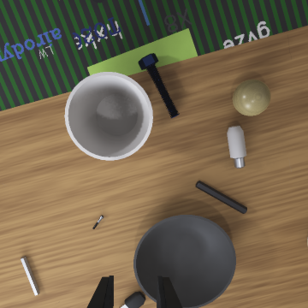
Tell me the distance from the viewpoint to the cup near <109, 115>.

around 0.325 metres

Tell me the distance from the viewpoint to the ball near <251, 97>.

around 0.294 metres

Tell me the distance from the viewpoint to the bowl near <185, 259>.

around 0.358 metres

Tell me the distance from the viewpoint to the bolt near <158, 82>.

around 0.313 metres

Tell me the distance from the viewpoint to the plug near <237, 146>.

around 0.323 metres

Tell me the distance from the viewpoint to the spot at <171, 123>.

around 0.334 metres

